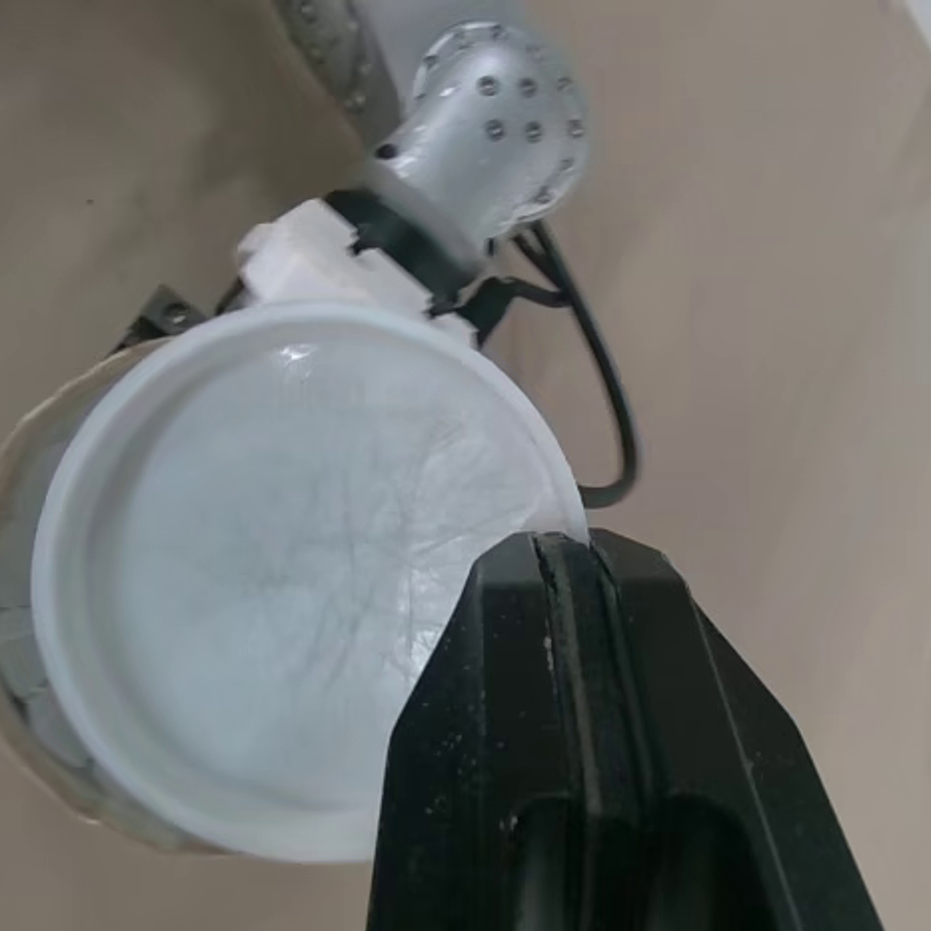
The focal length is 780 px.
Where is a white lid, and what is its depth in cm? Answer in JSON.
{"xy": [274, 508], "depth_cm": 10.4}
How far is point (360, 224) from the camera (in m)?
0.19
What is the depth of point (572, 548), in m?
0.09
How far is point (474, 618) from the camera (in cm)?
7.2
